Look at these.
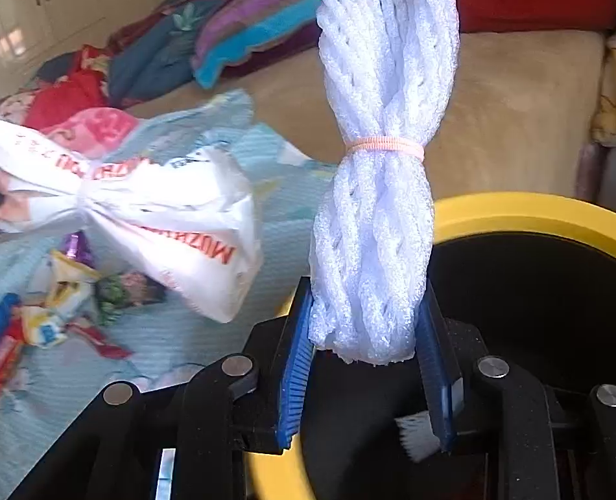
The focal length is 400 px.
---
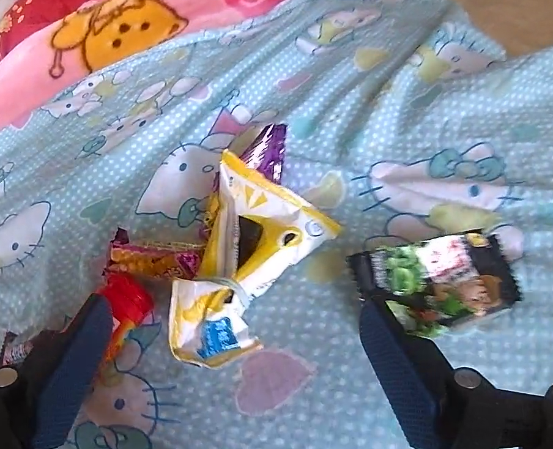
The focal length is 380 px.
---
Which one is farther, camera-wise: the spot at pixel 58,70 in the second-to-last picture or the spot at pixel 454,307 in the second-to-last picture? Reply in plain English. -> Of the spot at pixel 58,70 in the second-to-last picture and the spot at pixel 454,307 in the second-to-last picture, the camera is farther from the spot at pixel 58,70 in the second-to-last picture.
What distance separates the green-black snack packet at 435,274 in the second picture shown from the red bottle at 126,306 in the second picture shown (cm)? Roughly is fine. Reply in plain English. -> In the real scene, the green-black snack packet at 435,274 in the second picture shown and the red bottle at 126,306 in the second picture shown are separated by 15cm, point to point.
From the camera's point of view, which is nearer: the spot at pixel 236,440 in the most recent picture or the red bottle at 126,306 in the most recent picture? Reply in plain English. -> Comparing the spot at pixel 236,440 in the most recent picture and the red bottle at 126,306 in the most recent picture, the smaller distance from the camera belongs to the spot at pixel 236,440 in the most recent picture.
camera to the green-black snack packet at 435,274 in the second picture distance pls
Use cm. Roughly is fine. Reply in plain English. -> The camera is separated from the green-black snack packet at 435,274 in the second picture by 16cm.
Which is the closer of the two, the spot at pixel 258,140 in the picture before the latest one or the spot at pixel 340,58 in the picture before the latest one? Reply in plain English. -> Of the spot at pixel 258,140 in the picture before the latest one and the spot at pixel 340,58 in the picture before the latest one, the camera is closer to the spot at pixel 340,58 in the picture before the latest one.
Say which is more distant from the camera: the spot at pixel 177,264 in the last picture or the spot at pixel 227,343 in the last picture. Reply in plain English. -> Of the spot at pixel 177,264 in the last picture and the spot at pixel 227,343 in the last picture, the more distant from the viewpoint is the spot at pixel 177,264 in the last picture.
